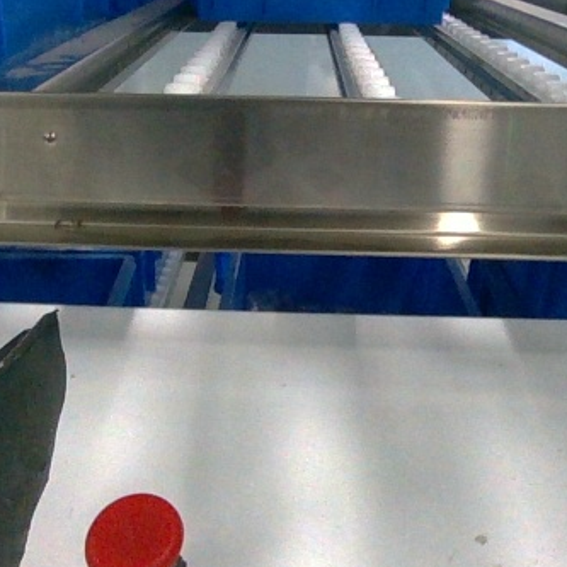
Which way to the red button from the tool tip, left or right?
=> Left
For alignment with the red button, how much vertical motion in the tool frame does the gripper need? I need it in cm.
=> Down 17.2 cm
Would the gripper still be short of the red button after advancing 20 cm in the direction it points? (Y/N)
=> N
